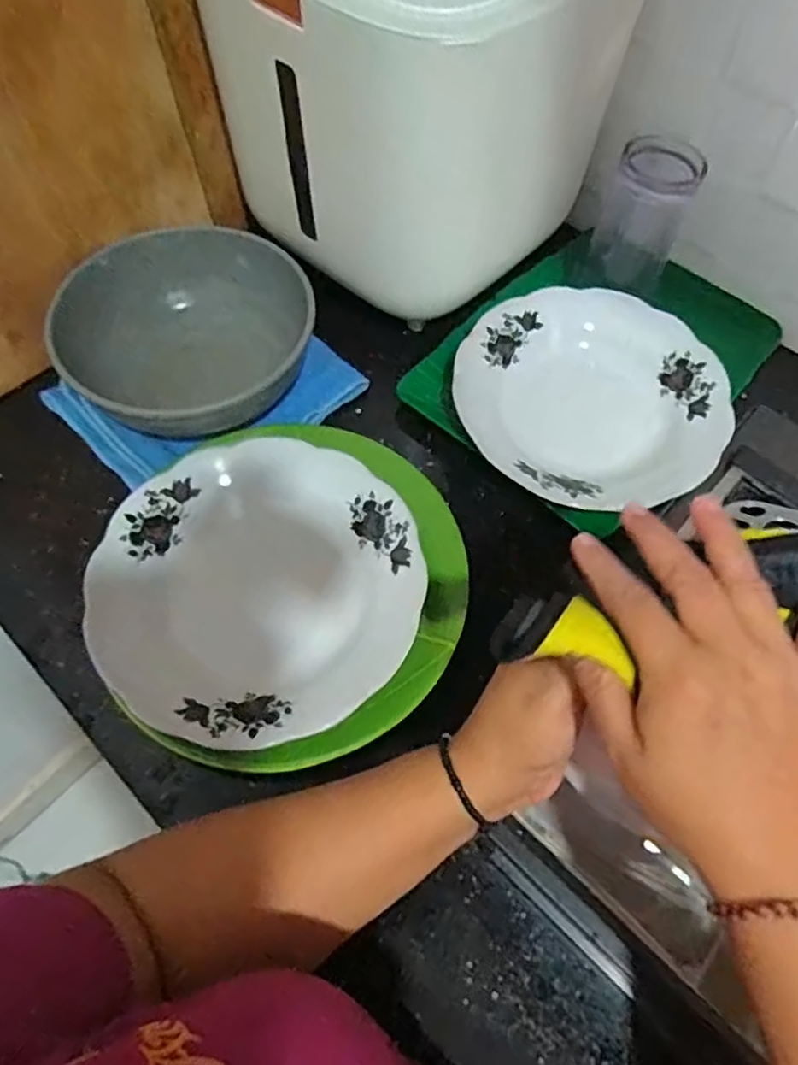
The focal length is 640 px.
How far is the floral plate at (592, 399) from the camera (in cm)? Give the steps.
Opposite edges: (451, 399), (732, 399)
Actual size ≈ 22.1 cm
Size in pixels = 732 - 451 = 281 px
Depth = focal length × actual size / size in pixels = 640 × 22.1 / 281 = 50.3 cm
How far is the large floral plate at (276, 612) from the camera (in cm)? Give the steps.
Opposite edges: (83, 587), (428, 587)
Actual size ≈ 23.1 cm
Size in pixels = 428 - 83 = 345 px
Depth = focal length × actual size / size in pixels = 640 × 23.1 / 345 = 42.9 cm
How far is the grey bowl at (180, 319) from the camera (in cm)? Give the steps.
Opposite edges: (43, 330), (314, 328)
Actual size ≈ 21.7 cm
Size in pixels = √((314 - 43)² + (330 - 328)²) = 271 px
Depth = focal length × actual size / size in pixels = 640 × 21.7 / 271 = 51.2 cm
